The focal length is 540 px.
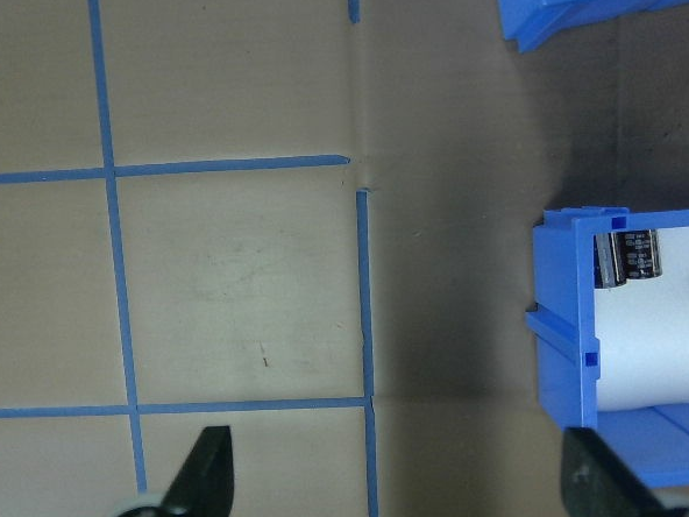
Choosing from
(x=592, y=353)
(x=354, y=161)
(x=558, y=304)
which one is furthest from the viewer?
(x=354, y=161)

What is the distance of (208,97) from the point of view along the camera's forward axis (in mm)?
505

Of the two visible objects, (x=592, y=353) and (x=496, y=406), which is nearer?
(x=592, y=353)

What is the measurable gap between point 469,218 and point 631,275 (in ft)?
0.481

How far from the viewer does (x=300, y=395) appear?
1.757 feet

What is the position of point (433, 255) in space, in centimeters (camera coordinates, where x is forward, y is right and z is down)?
(51.4, 8.5, -0.3)

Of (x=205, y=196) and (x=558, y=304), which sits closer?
(x=558, y=304)

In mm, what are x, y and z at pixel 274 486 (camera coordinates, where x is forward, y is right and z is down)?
(548, -72, 233)

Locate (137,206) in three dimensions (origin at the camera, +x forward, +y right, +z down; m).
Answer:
(0.520, -0.199, -0.050)

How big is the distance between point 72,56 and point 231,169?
0.592ft

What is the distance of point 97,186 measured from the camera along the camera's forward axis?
519 millimetres

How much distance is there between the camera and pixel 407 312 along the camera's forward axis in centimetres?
52.1

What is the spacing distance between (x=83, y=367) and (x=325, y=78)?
1.222 feet

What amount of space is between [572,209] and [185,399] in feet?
1.345

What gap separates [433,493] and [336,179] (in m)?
0.328

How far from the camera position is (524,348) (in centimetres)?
52.1

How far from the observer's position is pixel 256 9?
19.45 inches

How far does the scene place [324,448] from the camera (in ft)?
1.775

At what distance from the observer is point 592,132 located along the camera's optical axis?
0.495m

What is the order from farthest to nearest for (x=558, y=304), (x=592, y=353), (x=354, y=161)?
1. (x=354, y=161)
2. (x=558, y=304)
3. (x=592, y=353)

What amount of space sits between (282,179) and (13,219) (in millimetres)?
268

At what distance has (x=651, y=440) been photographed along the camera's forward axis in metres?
0.461
